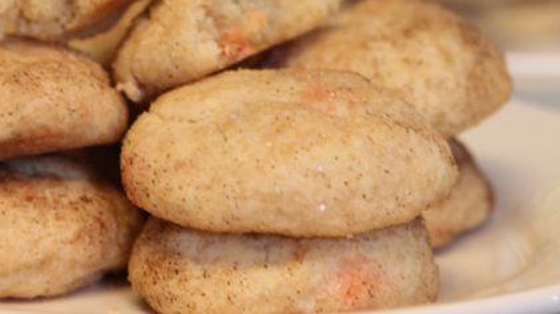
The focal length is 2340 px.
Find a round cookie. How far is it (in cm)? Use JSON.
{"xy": [283, 155], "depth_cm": 42.4}
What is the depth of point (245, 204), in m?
0.422
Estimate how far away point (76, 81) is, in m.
0.457
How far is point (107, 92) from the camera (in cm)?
46.2
